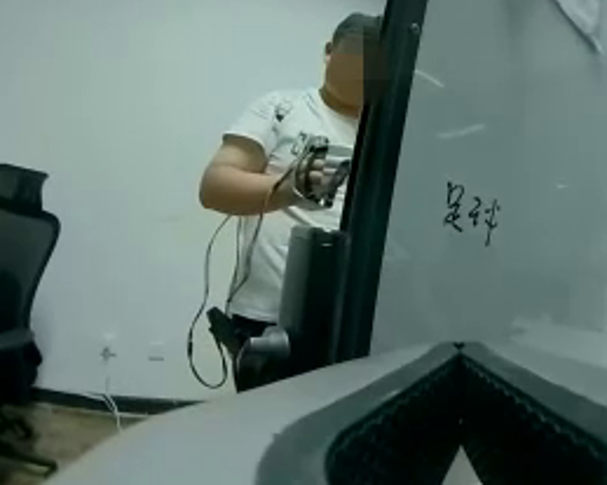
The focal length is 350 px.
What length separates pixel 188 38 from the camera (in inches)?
76.20

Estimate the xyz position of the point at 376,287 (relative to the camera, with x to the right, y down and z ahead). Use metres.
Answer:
(0.033, 0.021, 0.168)

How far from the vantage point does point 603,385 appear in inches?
2.38

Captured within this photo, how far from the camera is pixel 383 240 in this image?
0.167m

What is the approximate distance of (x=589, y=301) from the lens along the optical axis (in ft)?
0.829

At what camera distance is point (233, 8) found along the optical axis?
1.978 meters

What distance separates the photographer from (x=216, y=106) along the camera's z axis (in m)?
2.034

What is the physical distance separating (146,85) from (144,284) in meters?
1.028

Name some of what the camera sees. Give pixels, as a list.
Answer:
- person (280, 186)

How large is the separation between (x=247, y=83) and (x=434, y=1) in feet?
6.894

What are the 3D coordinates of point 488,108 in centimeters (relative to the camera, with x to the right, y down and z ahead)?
(10.9, -8.2, 18.5)

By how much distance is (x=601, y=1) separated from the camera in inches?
9.26

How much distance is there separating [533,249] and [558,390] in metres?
0.184

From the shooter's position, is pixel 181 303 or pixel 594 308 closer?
pixel 594 308

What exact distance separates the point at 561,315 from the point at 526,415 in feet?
0.745

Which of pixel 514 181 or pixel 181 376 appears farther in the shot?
pixel 181 376

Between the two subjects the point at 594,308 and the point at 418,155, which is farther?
the point at 594,308

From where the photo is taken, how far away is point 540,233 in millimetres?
214
